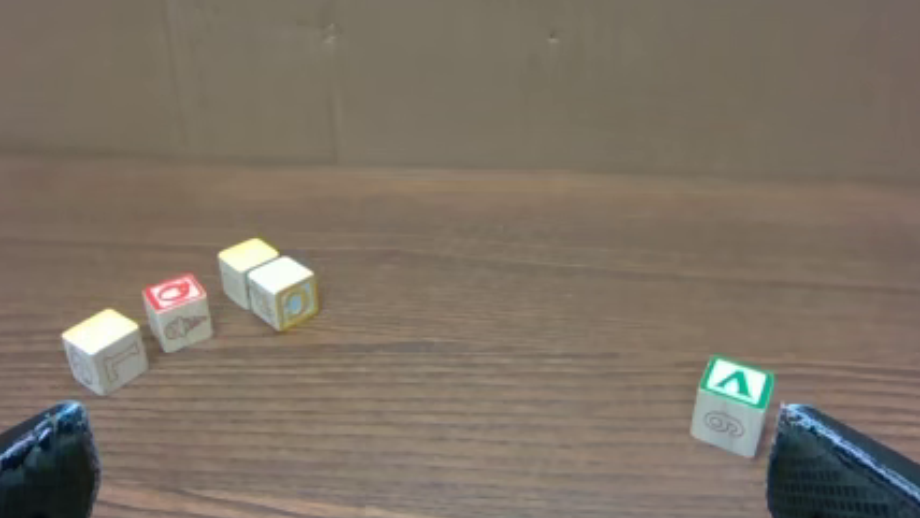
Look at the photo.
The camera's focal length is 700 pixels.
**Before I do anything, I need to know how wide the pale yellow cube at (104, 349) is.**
4.1 cm

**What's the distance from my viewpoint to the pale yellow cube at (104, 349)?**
It's about 36.9 cm away.

